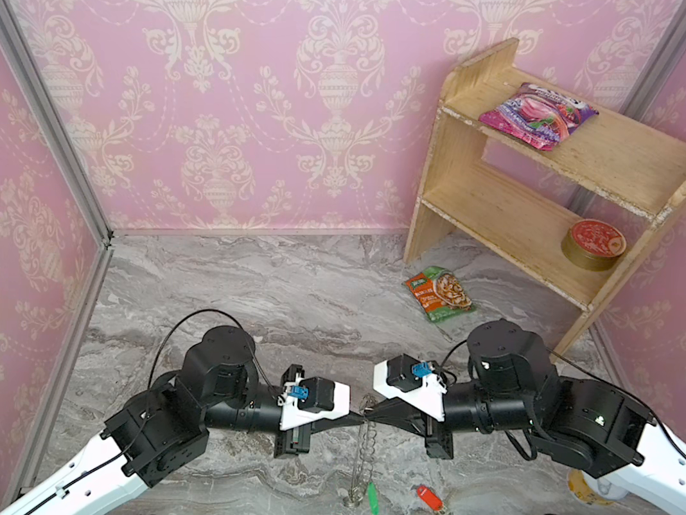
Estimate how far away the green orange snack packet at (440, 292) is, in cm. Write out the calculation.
Endpoints: (423, 268), (456, 317)
True size ≈ 14.4 cm
Size in pixels = √((456 − 423)² + (317 − 268)²) = 59 px
Focal length ≈ 480 px
Distance = focal length × true size ÷ size in pixels = 480 × 14.4 ÷ 59 = 117.2 cm
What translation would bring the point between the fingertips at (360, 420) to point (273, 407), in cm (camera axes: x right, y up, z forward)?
-10.3, 3.0, -5.0
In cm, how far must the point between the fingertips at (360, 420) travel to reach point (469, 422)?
13.0
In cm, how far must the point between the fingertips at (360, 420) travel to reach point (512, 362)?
20.3
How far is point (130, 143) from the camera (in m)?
1.072
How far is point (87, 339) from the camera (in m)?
1.038
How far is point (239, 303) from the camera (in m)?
1.095
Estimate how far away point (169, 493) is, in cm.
82.9
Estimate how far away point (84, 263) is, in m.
1.187
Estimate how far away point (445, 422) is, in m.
0.542
